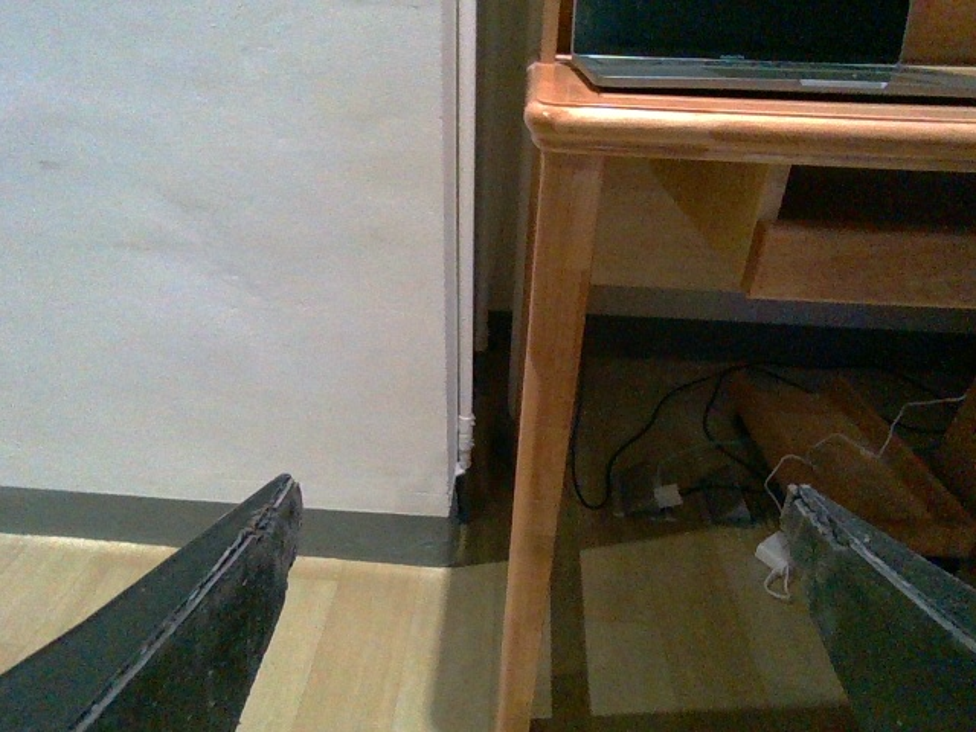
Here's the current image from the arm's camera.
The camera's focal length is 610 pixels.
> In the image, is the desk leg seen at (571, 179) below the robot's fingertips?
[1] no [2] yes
1
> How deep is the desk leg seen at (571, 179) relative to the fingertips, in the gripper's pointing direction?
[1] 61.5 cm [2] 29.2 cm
2
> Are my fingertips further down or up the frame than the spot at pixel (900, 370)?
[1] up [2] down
2
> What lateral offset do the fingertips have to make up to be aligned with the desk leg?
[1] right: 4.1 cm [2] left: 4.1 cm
1
